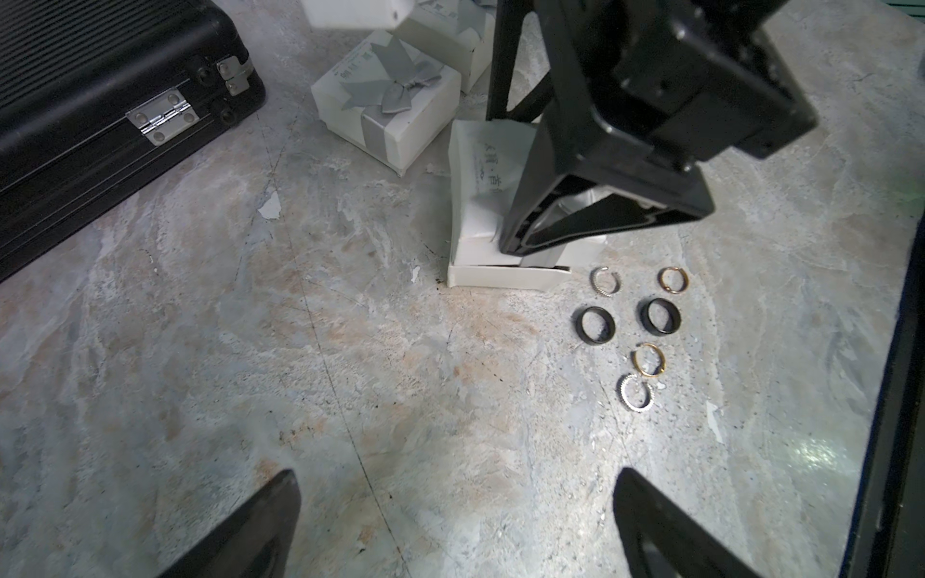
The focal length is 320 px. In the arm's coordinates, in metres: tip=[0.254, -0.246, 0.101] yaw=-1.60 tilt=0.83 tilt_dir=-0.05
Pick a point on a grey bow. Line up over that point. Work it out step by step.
Grey bow: at (385, 94)
Spot straight below the gripper: (452, 453)
Offset right in the picture ≈ -0.045 m
Offset up in the picture ≈ 0.204 m
Picture right, in the arm's axes = (cos(yaw), sin(yaw)) = (cos(-1.60), sin(-1.60)) = (-0.029, -1.000)
Picture up, in the arm's axes = (-sin(yaw), cos(yaw)) = (1.000, -0.029)
Move = offset right × picture right + offset up × picture up = -0.045 × (-0.029, -1.000) + 0.204 × (1.000, -0.029) = (0.205, 0.039) m
Goal = tip + move = (0.254, -0.246) + (0.205, 0.039) = (0.459, -0.207) m
Length of the move = √(0.205² + 0.039²) = 0.209 m
Already lined up (within 0.02 m)? 0.209 ≥ 0.02, so no
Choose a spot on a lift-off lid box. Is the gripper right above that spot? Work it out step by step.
Lift-off lid box: at (500, 276)
Spot straight below the gripper: (452, 453)
Offset right in the picture ≈ 0.028 m
Offset up in the picture ≈ 0.092 m
Picture right, in the arm's axes = (cos(yaw), sin(yaw)) = (cos(-1.60), sin(-1.60)) = (-0.029, -1.000)
Picture up, in the arm's axes = (-sin(yaw), cos(yaw)) = (1.000, -0.029)
Move = offset right × picture right + offset up × picture up = 0.028 × (-0.029, -1.000) + 0.092 × (1.000, -0.029) = (0.091, -0.031) m
Goal = tip + move = (0.254, -0.246) + (0.091, -0.031) = (0.345, -0.277) m
Length of the move = √(0.091² + (-0.031)²) = 0.096 m
Lined up (within 0.02 m)? 0.096 ≥ 0.02, so no
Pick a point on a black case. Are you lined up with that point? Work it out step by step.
Black case: at (99, 99)
Spot straight below the gripper: (452, 453)
Offset right in the picture ≈ -0.198 m
Offset up in the picture ≈ 0.174 m
Picture right, in the arm's axes = (cos(yaw), sin(yaw)) = (cos(-1.60), sin(-1.60)) = (-0.029, -1.000)
Picture up, in the arm's axes = (-sin(yaw), cos(yaw)) = (1.000, -0.029)
Move = offset right × picture right + offset up × picture up = -0.198 × (-0.029, -1.000) + 0.174 × (1.000, -0.029) = (0.180, 0.193) m
Goal = tip + move = (0.254, -0.246) + (0.180, 0.193) = (0.434, -0.053) m
Length of the move = √(0.180² + 0.193²) = 0.264 m
Lined up (within 0.02 m)? 0.264 ≥ 0.02, so no
